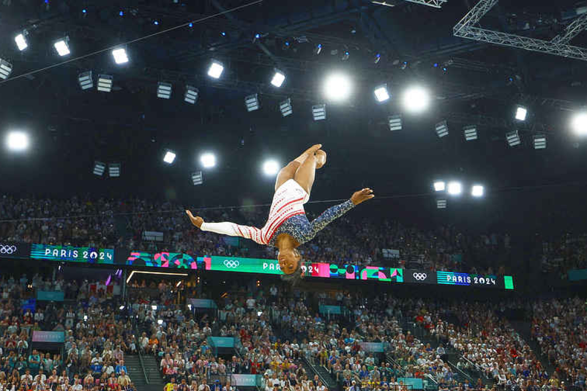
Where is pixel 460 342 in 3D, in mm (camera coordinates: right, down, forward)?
(6977, 6138, 25219)

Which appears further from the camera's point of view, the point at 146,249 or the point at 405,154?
the point at 405,154

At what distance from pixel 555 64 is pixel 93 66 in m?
15.4

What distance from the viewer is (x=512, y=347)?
2586 centimetres

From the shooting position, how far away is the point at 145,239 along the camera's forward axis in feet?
84.2

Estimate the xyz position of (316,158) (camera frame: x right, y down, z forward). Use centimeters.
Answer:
(28, -46, 738)

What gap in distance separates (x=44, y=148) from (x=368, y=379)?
57.3 ft

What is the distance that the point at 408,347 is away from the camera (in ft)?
78.4

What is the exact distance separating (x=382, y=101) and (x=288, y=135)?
7062 mm

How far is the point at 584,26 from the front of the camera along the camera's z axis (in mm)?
16891

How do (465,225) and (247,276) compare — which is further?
(465,225)

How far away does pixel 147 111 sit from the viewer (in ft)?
78.7

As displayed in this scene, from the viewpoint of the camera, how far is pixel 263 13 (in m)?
18.2

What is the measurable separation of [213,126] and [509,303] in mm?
17725

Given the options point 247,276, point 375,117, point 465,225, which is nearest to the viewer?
point 375,117

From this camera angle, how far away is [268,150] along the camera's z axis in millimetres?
28125

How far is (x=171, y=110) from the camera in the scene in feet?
79.0

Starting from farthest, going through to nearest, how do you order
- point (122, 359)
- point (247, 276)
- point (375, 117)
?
point (247, 276)
point (375, 117)
point (122, 359)

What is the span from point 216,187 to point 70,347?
47.0ft

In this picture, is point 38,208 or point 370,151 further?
point 370,151

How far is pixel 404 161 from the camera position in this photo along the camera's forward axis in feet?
102

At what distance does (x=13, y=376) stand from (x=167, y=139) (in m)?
12.1

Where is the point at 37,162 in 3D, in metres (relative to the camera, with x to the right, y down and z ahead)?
(-11.79, -1.51, 27.84)
